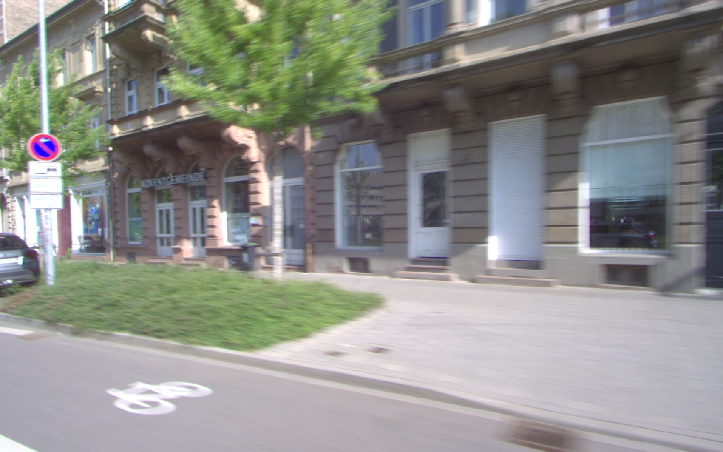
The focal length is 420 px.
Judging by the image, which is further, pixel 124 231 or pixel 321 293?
pixel 124 231

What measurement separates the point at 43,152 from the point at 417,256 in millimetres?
9399

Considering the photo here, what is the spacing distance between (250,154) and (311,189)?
2667mm

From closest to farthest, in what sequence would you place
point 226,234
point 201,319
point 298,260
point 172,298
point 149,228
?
1. point 201,319
2. point 172,298
3. point 298,260
4. point 226,234
5. point 149,228

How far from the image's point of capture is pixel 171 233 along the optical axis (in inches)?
690

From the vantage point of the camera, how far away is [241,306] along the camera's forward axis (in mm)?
6193

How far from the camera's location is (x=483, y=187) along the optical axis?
415 inches

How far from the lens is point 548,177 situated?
32.1 ft

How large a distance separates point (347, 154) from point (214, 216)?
241 inches

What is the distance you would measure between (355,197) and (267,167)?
325cm

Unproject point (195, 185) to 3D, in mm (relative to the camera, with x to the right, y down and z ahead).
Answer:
(-6920, -1619, 17159)

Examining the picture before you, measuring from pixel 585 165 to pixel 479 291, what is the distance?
3562 mm

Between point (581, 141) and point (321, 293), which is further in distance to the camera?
point (581, 141)

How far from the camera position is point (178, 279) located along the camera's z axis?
7.22m

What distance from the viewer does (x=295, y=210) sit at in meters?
14.2

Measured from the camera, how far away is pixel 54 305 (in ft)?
24.2

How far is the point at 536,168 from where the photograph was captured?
33.5ft

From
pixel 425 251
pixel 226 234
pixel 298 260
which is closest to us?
pixel 425 251

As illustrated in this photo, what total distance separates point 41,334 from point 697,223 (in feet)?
39.6

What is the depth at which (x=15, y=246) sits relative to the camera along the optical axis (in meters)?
10.2

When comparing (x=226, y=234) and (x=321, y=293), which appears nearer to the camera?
(x=321, y=293)

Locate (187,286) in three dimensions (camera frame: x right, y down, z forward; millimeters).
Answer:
(-2981, 994, 6990)

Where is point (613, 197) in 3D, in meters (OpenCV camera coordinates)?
(5.55, -0.59, 9.49)
